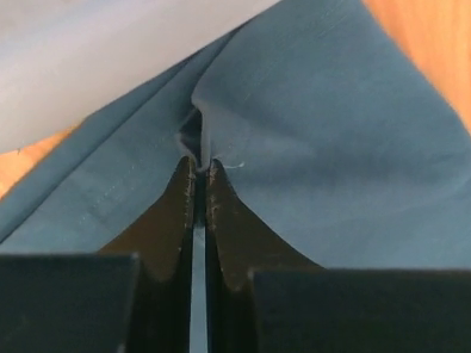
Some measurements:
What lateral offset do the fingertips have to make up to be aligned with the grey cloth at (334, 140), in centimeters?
Should be 5.7 centimeters right.
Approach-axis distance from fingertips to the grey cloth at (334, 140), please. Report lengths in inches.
About 1.6 inches, forward only.
